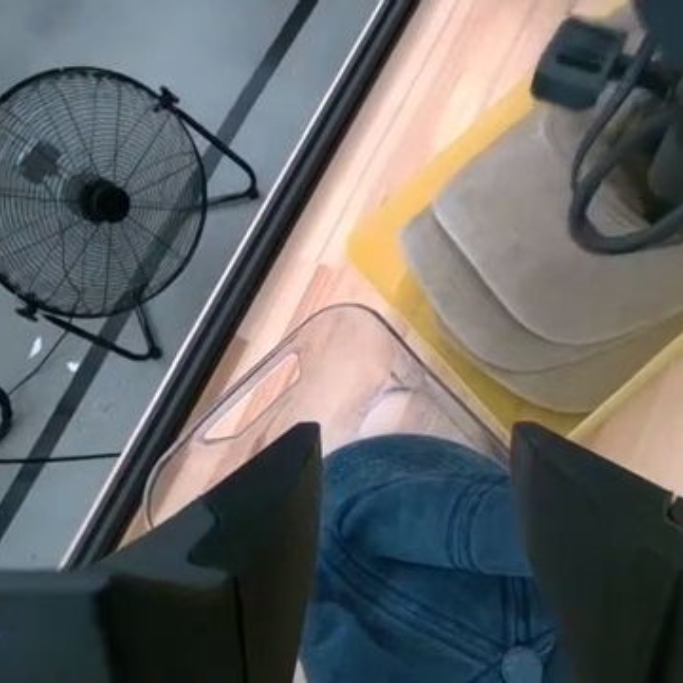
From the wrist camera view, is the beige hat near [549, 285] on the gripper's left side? No
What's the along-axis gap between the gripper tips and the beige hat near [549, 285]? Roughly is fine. 218 mm
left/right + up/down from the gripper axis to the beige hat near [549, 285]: 86 mm right, then 24 mm down
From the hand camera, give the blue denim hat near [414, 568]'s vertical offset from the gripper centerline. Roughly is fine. 142 mm down
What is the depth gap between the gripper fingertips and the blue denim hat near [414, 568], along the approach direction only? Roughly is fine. 141 mm
